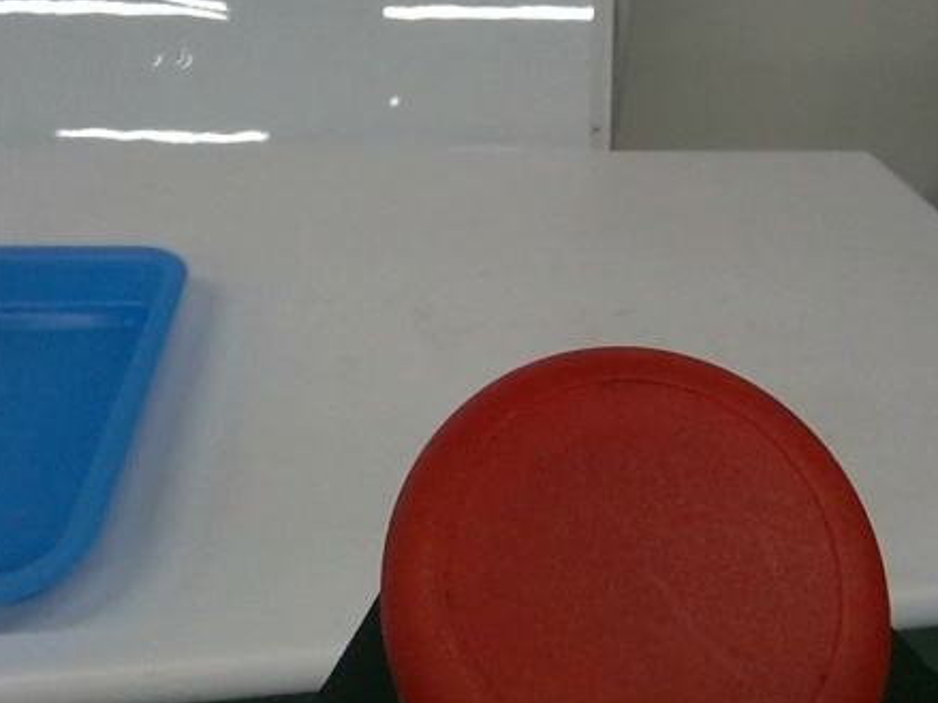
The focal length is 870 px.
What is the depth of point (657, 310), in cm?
58.3
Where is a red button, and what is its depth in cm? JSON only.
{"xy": [635, 603], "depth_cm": 6.3}
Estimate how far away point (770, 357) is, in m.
0.551
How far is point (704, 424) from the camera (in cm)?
6.8
